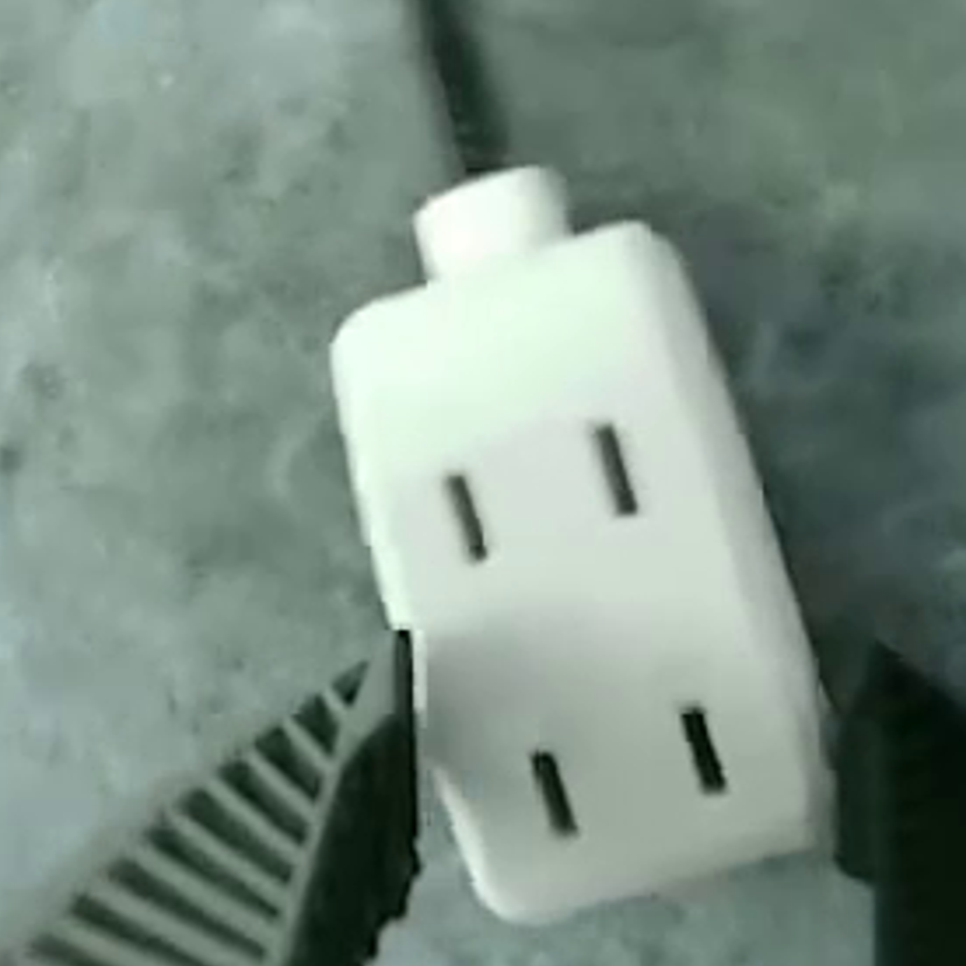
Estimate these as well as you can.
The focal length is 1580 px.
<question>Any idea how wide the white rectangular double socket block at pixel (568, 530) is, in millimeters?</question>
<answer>I'd say 28 mm.</answer>
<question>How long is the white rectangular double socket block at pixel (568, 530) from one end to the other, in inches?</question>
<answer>Probably 2.1 in.</answer>
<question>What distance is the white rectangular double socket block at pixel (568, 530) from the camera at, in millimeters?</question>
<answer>Looks like 112 mm.</answer>
